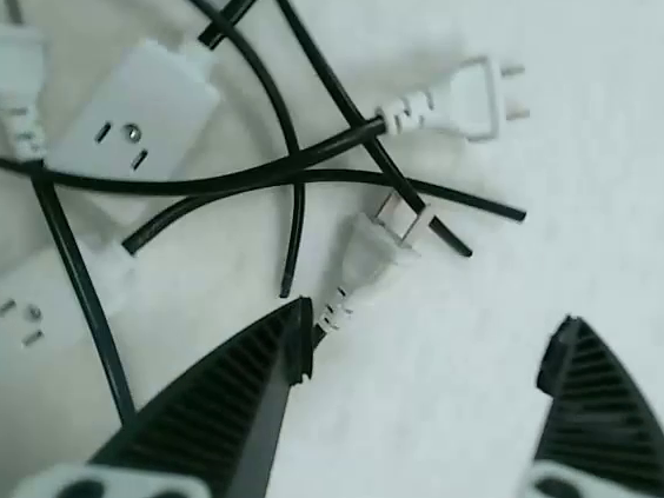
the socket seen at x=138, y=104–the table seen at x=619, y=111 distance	5.8 inches.
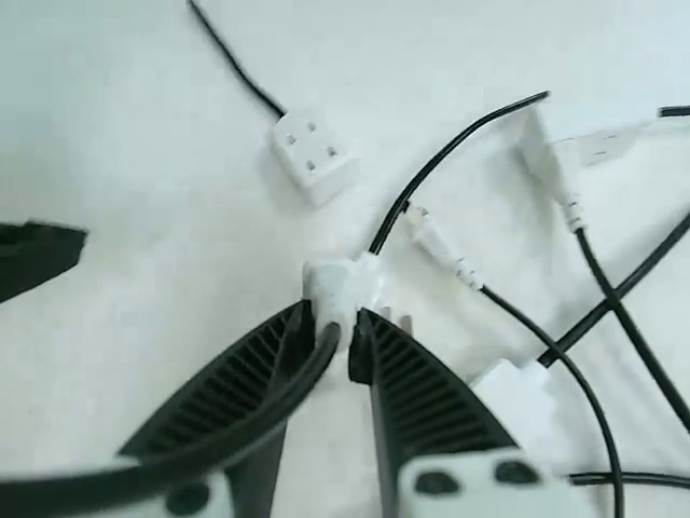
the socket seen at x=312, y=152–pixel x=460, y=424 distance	7.0 inches.
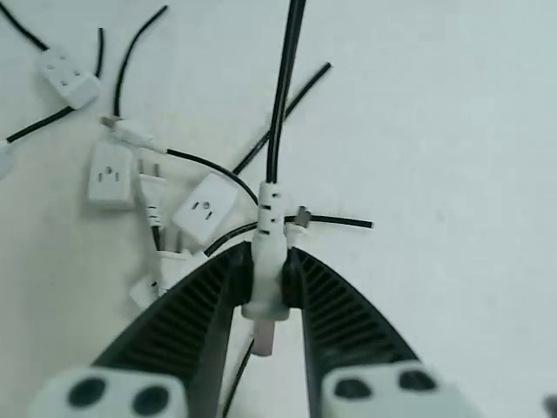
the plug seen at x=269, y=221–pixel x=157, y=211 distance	6.8 inches.
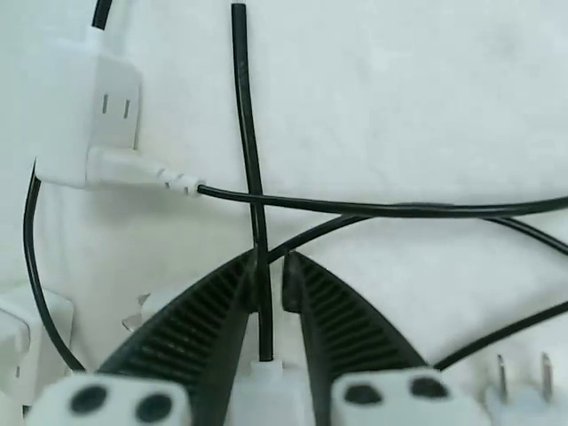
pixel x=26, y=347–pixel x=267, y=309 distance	4.3 inches.
